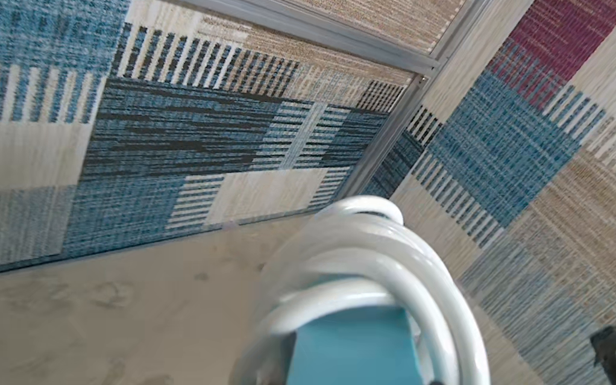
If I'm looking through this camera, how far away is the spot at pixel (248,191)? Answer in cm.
72.1cm
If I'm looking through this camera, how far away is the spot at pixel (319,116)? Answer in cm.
69.8cm
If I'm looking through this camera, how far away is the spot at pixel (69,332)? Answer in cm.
49.5cm
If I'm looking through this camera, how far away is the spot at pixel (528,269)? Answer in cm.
68.6cm
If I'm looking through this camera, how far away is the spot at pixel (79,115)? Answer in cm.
44.2cm
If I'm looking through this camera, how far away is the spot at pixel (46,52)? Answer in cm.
37.9cm
